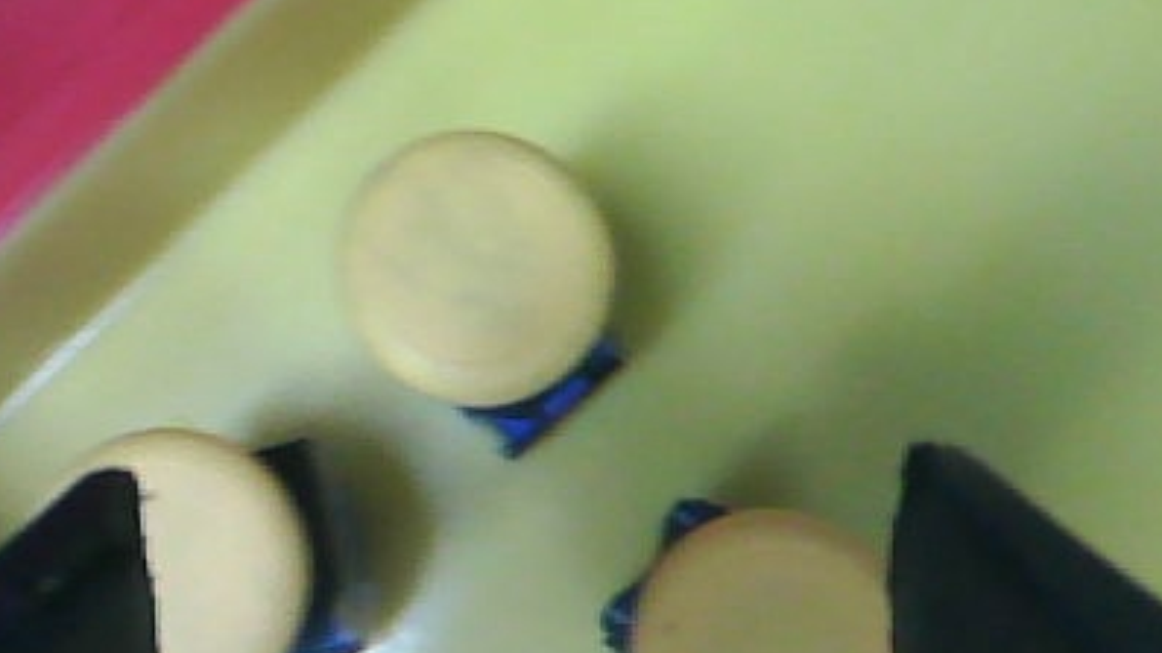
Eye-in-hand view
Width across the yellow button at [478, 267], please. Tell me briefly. Maybe 3.7 centimeters.
